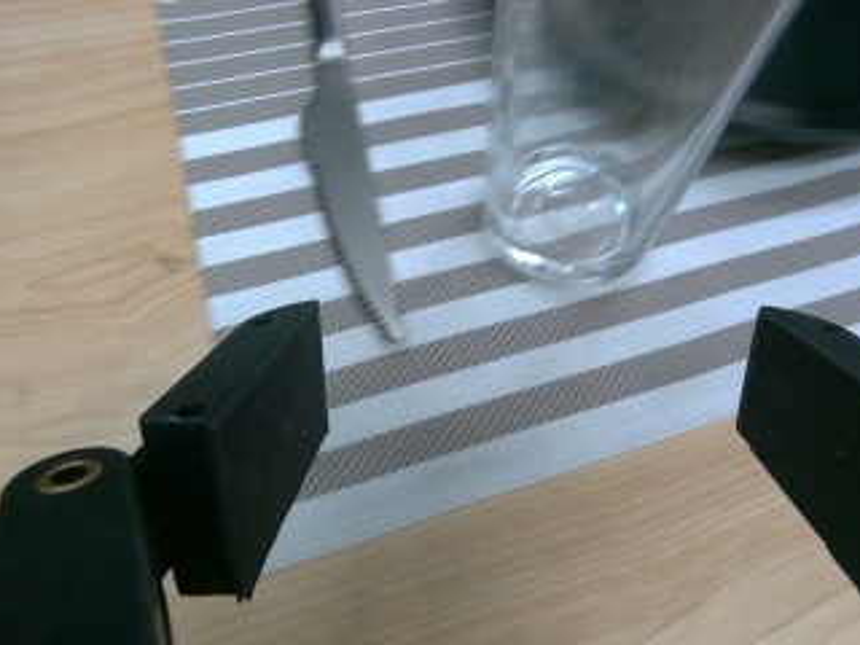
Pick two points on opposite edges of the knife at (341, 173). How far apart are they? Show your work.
Real size ≈ 1.9 cm
Edge pixels: (314, 180), (369, 168)
Size in the image = √((369 − 314)² + (180 − 168)²) = 56 px
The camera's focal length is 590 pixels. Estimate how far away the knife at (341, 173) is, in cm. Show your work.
Distance = focal length × real size ÷ size in the image = 590 × 1.9 ÷ 56 = 20.0 cm
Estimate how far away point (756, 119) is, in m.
0.193
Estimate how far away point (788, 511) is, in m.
0.159
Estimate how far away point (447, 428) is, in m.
0.163
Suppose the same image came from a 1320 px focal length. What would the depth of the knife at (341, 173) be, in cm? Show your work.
Distance = focal length × real size ÷ size in the image = 1320 × 1.9 ÷ 56 = 44.8 cm
